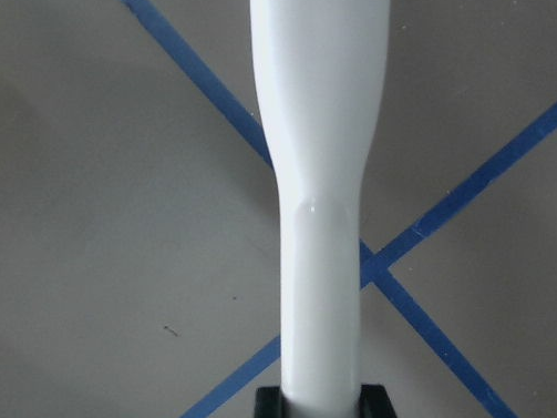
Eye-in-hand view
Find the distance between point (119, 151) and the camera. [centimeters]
24.7
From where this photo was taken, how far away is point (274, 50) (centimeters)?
14.8
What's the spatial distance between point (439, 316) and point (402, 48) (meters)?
0.132
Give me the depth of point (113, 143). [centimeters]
24.6
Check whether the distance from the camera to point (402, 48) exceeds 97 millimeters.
yes
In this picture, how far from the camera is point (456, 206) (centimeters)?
24.7
